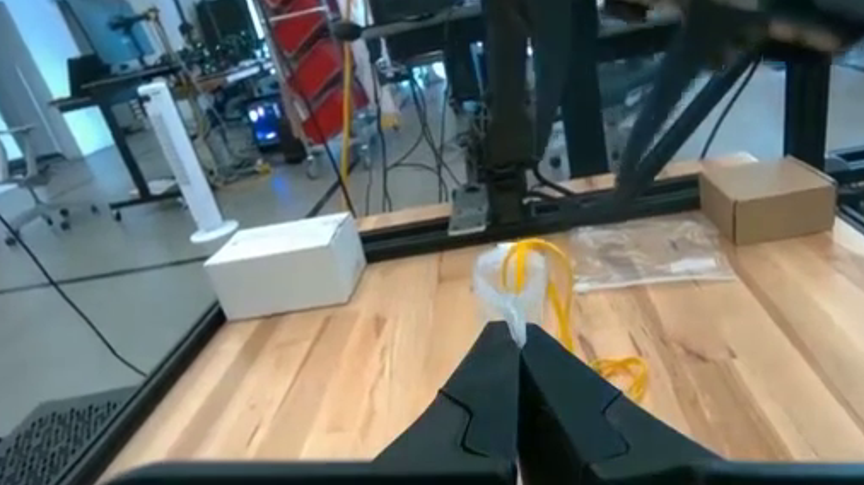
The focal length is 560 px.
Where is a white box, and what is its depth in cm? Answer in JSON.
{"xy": [286, 267], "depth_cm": 63.7}
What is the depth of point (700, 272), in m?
0.557
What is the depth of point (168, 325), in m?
2.346
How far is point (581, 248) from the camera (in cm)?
65.4
